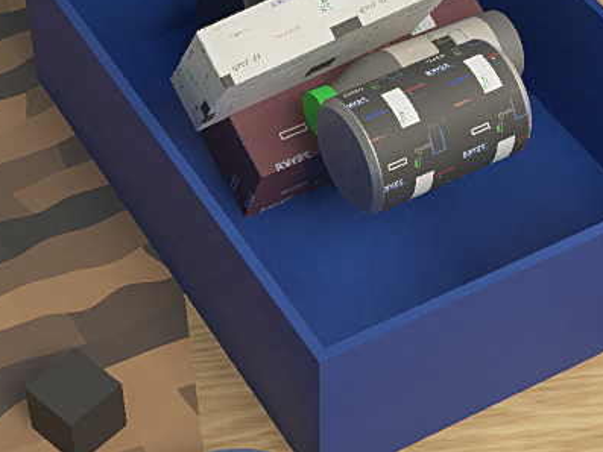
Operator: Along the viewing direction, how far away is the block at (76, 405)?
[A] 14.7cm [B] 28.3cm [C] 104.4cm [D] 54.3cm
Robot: C
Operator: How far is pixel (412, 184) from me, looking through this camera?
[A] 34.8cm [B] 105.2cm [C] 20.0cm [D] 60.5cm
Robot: B
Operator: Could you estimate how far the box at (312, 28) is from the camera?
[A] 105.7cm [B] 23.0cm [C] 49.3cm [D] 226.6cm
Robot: A
